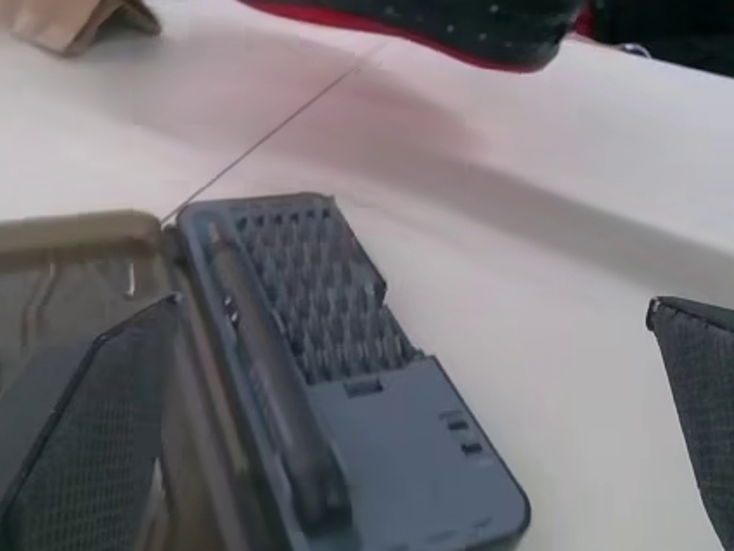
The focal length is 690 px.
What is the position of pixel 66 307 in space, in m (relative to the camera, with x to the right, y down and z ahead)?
(-0.121, 0.013, 0.272)

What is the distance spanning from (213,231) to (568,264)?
0.581ft

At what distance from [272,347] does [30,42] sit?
391 millimetres

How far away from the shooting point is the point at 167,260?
29.7 centimetres

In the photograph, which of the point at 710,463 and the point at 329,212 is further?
the point at 329,212

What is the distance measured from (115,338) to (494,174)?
14.15 inches

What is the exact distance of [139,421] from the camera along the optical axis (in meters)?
0.085

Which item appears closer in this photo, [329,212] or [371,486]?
[371,486]

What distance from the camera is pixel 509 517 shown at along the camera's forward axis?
209mm

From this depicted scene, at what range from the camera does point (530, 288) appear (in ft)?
1.076

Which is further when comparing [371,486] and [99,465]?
[371,486]

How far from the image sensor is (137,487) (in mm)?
84

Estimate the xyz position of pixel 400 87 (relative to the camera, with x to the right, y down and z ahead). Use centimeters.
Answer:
(2.5, -13.9, 50.5)

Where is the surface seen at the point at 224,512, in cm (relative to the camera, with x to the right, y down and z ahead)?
(-4.3, 7.2, 20.6)

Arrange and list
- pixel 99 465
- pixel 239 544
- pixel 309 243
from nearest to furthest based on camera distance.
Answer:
pixel 99 465
pixel 239 544
pixel 309 243

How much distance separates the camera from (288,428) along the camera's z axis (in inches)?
8.38

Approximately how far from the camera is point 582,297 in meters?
0.328

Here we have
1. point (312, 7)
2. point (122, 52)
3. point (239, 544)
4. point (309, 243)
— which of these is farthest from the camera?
point (122, 52)

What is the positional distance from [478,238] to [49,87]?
0.298 meters

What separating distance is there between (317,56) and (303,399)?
1.237 feet

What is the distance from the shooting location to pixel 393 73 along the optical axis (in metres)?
0.524

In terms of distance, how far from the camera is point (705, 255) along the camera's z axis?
37.5 centimetres

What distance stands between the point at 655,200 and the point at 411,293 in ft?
0.634
